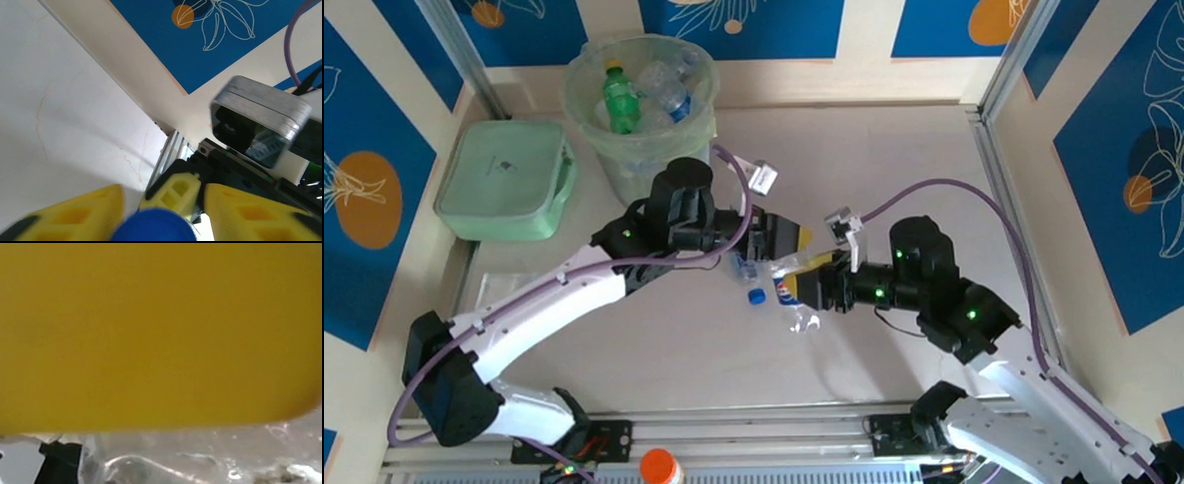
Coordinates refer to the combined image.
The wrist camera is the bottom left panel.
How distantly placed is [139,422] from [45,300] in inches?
0.45

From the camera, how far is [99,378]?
1.47 inches

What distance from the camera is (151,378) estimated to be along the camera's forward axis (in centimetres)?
3.7

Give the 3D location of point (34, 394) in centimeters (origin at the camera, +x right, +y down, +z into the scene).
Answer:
(-1.0, 0.2, 3.9)

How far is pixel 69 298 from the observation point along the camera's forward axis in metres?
0.036

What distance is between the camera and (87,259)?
0.035 metres

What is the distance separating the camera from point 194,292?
34 millimetres

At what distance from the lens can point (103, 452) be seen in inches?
2.75

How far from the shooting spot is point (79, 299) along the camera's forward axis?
36mm

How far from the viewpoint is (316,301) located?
0.110 ft

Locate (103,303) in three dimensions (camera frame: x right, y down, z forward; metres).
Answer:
(-0.004, -0.004, 0.035)

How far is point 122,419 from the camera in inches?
1.53

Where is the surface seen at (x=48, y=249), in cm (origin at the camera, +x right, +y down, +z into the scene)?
(-0.7, -0.8, 3.5)
